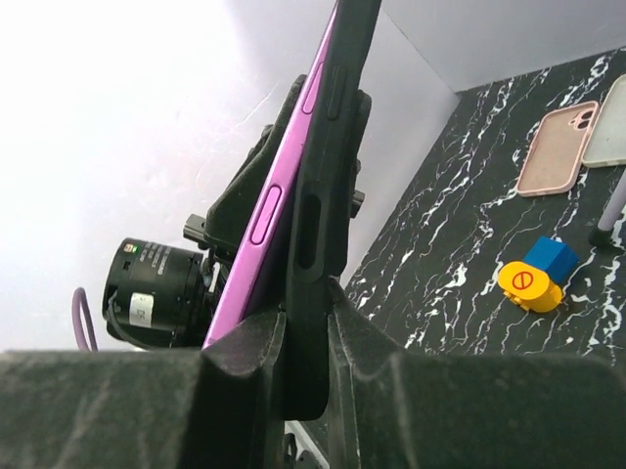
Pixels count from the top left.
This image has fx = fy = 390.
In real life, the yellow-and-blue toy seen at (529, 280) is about 83 mm long.
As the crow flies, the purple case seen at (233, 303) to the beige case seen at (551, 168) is 533 mm.
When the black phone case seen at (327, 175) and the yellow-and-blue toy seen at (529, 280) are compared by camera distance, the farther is the yellow-and-blue toy.
